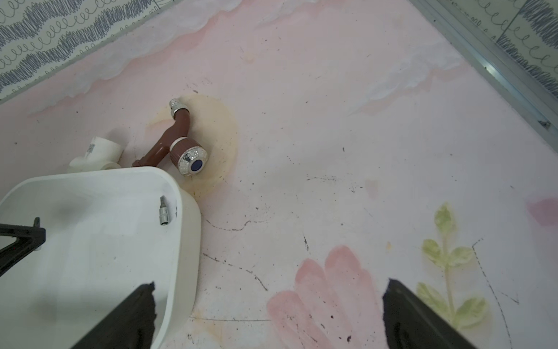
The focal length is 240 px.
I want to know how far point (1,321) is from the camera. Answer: approximately 260 millimeters
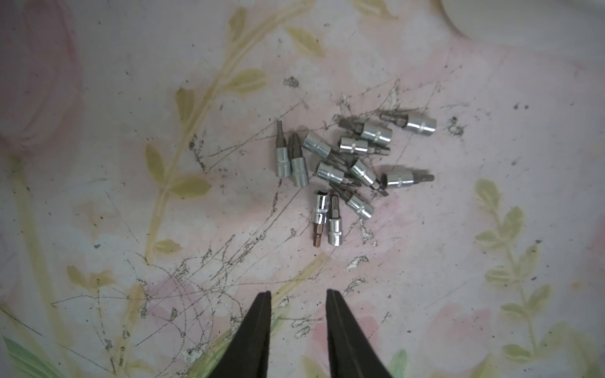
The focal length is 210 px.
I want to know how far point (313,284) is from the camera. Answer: approximately 166 millimeters
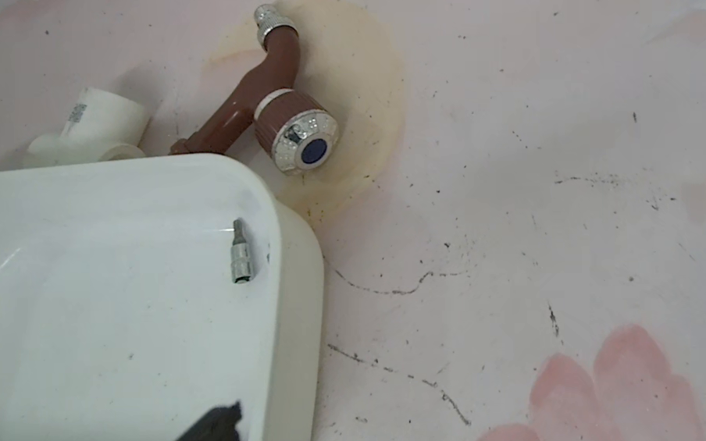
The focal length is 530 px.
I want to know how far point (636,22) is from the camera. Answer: approximately 250 millimeters
